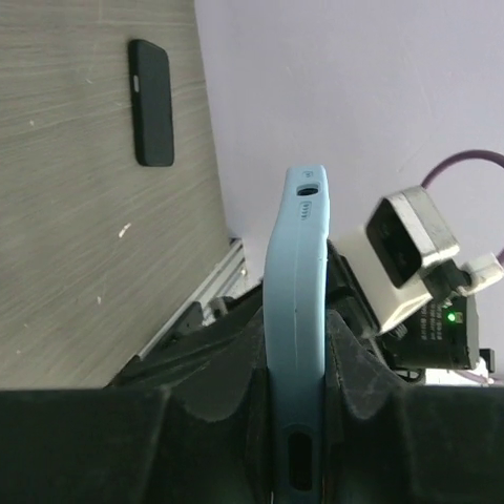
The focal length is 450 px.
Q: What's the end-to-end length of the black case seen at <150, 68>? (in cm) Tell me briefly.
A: I make the black case seen at <150, 68> about 14.9cm.
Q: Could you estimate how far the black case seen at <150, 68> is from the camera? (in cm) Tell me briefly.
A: About 56.2cm from the camera.
